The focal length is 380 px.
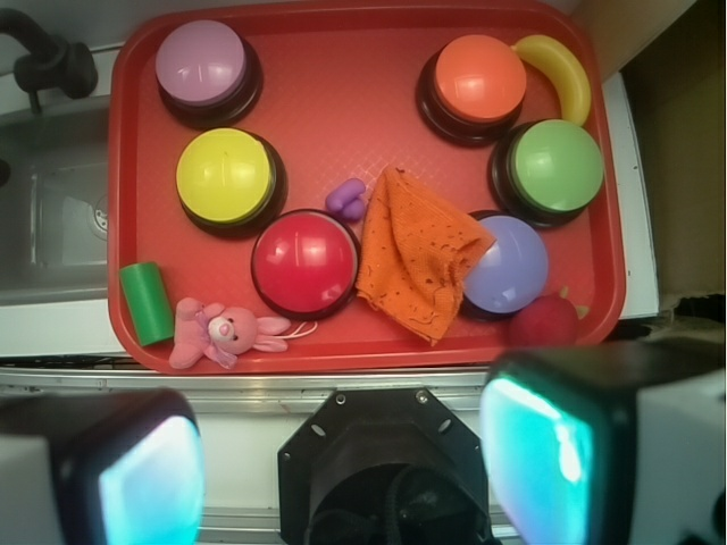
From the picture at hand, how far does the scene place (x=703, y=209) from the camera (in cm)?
26.9

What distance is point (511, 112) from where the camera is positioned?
10.67 inches

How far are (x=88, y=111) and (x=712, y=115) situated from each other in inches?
19.95

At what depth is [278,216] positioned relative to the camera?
29.6 cm

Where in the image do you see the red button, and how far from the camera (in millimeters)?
(304, 262), 265 millimeters

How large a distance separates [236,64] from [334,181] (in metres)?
0.117

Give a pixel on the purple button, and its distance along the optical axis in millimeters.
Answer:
(511, 267), 261 millimeters

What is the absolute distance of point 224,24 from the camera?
303mm

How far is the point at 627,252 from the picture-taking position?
1.001 ft

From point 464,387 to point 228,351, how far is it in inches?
7.08

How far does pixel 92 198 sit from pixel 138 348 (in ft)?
0.433

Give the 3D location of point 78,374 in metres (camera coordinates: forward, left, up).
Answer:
(0.287, 0.214, -0.077)

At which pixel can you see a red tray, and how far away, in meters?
[124,125], 0.295 meters

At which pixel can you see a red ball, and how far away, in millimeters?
(545, 320), 249 millimeters

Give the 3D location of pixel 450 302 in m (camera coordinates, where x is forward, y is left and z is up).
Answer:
(0.259, -0.073, -0.017)

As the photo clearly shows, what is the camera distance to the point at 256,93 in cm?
29.8

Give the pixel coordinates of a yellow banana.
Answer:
(559,70)

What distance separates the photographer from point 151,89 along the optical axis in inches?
12.05

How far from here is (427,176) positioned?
0.300 meters

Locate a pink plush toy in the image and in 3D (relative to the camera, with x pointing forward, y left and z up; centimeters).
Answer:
(222,332), at (26.6, 8.8, -3.9)
